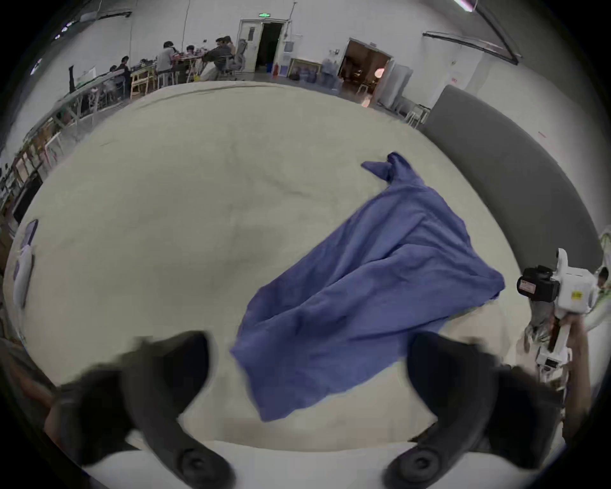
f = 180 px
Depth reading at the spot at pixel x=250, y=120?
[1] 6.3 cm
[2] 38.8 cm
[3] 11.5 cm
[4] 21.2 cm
2
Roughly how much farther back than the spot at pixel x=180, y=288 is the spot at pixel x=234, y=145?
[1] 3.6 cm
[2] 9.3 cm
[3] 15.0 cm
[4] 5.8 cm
3
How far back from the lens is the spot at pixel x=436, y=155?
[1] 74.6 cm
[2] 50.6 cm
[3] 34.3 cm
1
